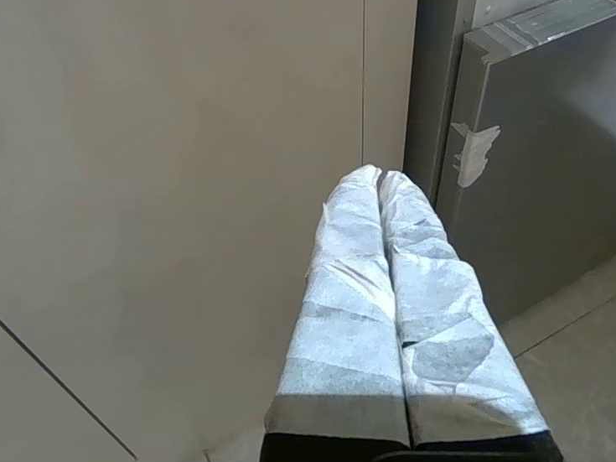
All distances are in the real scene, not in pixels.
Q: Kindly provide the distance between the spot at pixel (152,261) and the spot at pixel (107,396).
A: The spot at pixel (152,261) and the spot at pixel (107,396) sit about 29.3 centimeters from each other.
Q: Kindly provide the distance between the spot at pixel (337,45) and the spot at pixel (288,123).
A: The spot at pixel (337,45) and the spot at pixel (288,123) sit about 10.0 centimeters from each other.
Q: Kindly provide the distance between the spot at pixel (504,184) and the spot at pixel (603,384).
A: The spot at pixel (504,184) and the spot at pixel (603,384) sit about 63.6 centimeters from each other.
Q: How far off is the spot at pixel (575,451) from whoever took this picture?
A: In camera coordinates, the spot at pixel (575,451) has a depth of 105.6 centimeters.
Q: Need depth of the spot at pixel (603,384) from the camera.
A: The z-distance from the camera to the spot at pixel (603,384) is 112.1 centimeters.
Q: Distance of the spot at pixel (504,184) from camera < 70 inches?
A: Yes.
